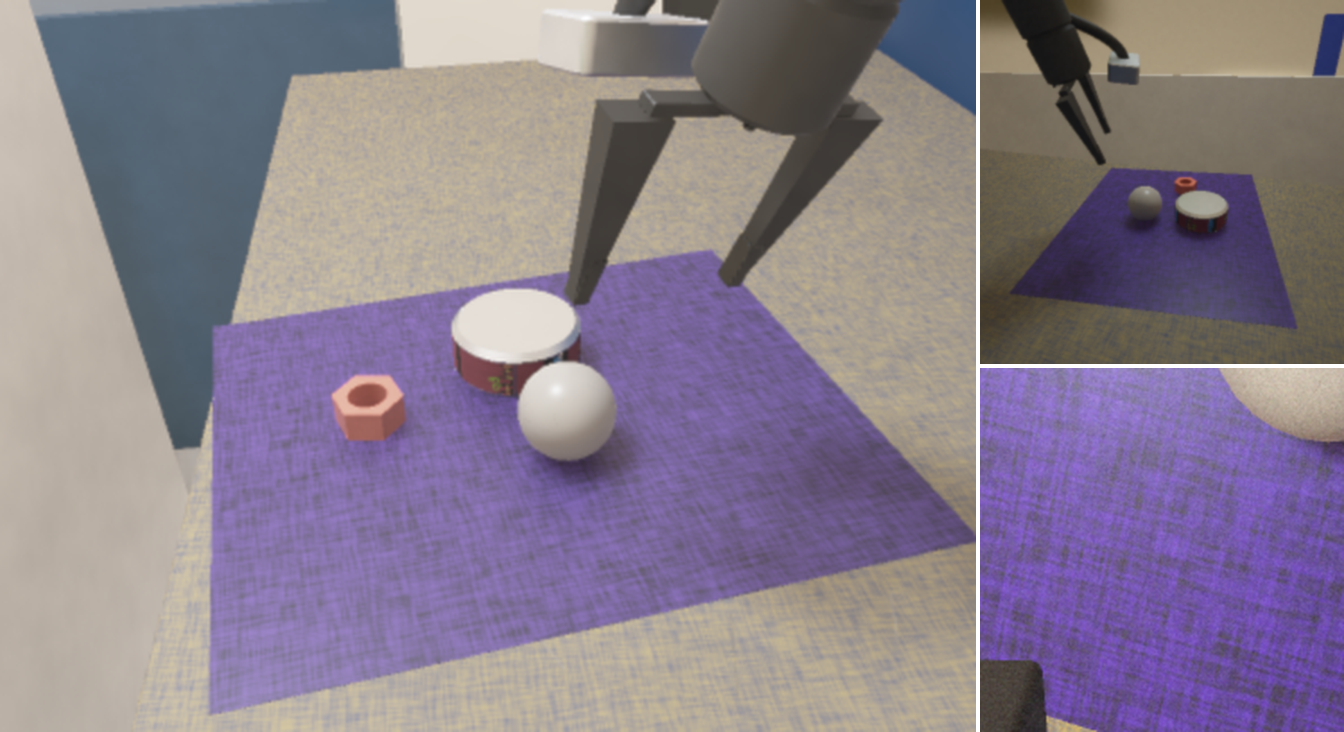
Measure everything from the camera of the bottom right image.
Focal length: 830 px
Determine the distance from pixel x=1249, y=494 to pixel x=1050, y=673.
(A) 49.3 centimetres
(B) 8.1 centimetres
(C) 14.7 centimetres
(D) 27.0 centimetres
Answer:
(B)
Please tell me the depth of pixel x=1230, y=435 as seen from the camera.
(A) 22.6 centimetres
(B) 47.8 centimetres
Answer:
(A)
Which is the more faraway one, pixel x=1290, y=394 or pixel x=1070, y=664?
(A) pixel x=1290, y=394
(B) pixel x=1070, y=664
Answer:
(B)
